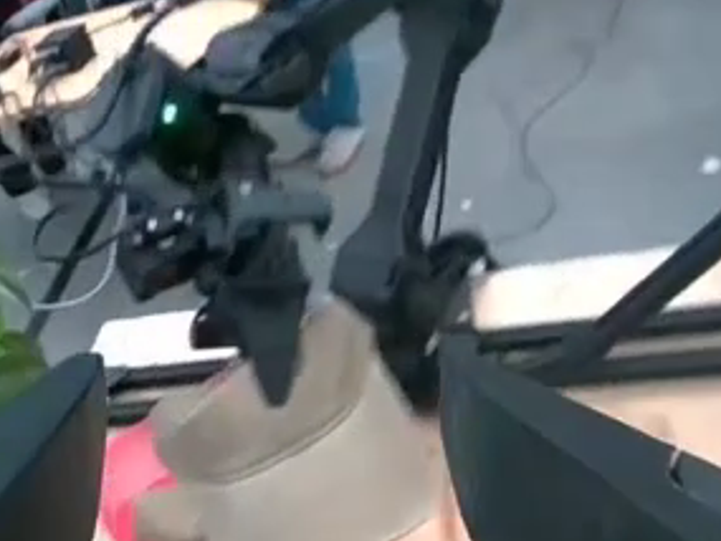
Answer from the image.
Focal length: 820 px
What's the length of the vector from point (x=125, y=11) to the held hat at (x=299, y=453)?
The segment joining point (x=125, y=11) and the held hat at (x=299, y=453) has a length of 2.48 m.
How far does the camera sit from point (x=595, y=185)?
Along the camera's viewing axis, point (x=595, y=185) is 2.82 m out.
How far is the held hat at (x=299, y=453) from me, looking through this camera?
The z-distance from the camera to the held hat at (x=299, y=453) is 0.52 m.
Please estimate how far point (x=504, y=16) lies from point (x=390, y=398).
distance from point (x=504, y=16) to point (x=390, y=398) is roughly 3.89 m
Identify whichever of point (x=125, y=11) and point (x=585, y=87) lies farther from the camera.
Out of point (x=125, y=11) and point (x=585, y=87), the one further from the camera is point (x=585, y=87).
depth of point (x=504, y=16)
The z-distance from the camera to point (x=504, y=16) is 4.16 m.
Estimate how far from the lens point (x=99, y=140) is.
Measured from the camera, point (x=99, y=140) is 0.51 m away.
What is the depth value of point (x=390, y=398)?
Along the camera's viewing axis, point (x=390, y=398) is 0.56 m out.
